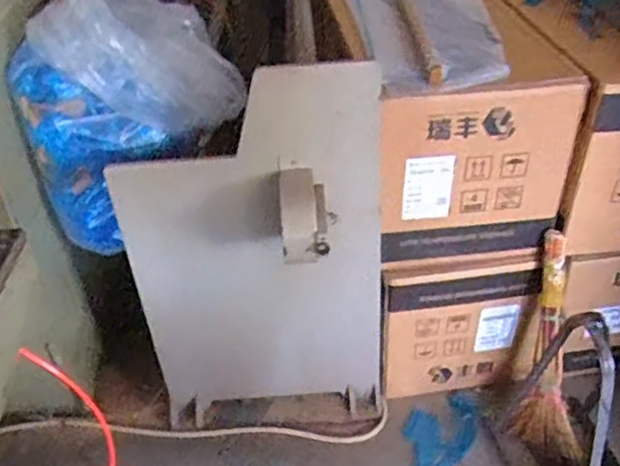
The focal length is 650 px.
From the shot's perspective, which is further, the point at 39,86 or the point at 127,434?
the point at 127,434

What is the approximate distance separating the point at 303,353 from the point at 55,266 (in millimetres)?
664

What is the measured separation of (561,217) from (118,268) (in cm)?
109.8

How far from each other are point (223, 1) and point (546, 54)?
1597 millimetres

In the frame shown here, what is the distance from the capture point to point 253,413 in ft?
5.680

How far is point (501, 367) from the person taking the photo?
174.8 cm

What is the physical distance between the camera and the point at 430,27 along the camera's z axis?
1557 millimetres

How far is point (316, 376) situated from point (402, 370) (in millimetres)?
228

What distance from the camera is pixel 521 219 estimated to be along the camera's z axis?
4.877ft

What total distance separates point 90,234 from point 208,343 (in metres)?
0.399

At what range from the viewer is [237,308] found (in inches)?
62.72

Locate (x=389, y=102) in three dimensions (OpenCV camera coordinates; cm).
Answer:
(16.0, -26.3, 130.1)

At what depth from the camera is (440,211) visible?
144.8 centimetres

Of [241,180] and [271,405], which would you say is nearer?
[241,180]

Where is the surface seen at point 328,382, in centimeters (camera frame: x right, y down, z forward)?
(5.1, 40.6, 174.9)

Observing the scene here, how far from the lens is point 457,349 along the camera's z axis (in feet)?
5.551

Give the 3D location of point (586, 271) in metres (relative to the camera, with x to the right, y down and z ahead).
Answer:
(0.672, 0.092, 1.569)

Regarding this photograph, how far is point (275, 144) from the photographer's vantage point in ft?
4.186

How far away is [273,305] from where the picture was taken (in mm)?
1587

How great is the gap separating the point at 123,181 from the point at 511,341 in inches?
41.89

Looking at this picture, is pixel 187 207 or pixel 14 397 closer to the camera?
pixel 187 207
